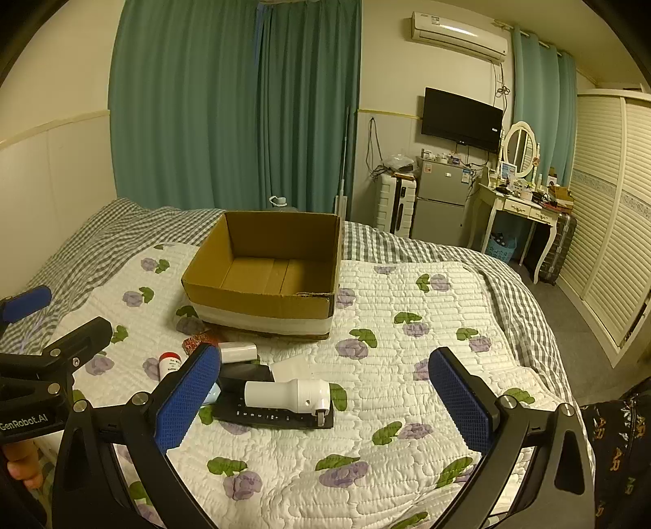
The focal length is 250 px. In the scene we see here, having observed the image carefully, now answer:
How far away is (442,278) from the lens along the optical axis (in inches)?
18.27

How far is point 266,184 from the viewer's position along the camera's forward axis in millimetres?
2301

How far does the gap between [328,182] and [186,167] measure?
1338 mm

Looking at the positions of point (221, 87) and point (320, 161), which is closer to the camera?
point (221, 87)

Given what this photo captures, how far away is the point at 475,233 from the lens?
1990mm

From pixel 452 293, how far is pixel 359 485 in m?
0.377

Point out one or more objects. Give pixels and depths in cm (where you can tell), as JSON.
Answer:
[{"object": "slatted wardrobe", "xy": [610, 224]}, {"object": "suitcase", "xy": [396, 203], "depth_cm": 175.6}, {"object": "black remote", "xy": [276, 416], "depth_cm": 26.1}, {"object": "white charger", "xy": [238, 352], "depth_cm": 32.0}, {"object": "small fridge", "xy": [441, 200], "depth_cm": 169.8}, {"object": "dressing table", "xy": [517, 207], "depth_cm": 146.8}]

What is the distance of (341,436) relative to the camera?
0.250 meters

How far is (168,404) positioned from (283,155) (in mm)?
2434

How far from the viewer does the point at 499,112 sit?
1441 millimetres

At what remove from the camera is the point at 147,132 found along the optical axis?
3.038 ft

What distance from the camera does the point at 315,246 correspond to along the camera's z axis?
1.563ft

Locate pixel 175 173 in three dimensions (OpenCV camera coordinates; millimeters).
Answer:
(-902, -602, 1226)

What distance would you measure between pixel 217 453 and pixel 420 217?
1904 mm

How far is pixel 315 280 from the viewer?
1.527ft

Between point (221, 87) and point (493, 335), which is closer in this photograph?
point (493, 335)

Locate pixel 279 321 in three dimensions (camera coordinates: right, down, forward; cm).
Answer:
(-6.4, 6.6, 33.6)

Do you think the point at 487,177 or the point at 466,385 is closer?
the point at 466,385
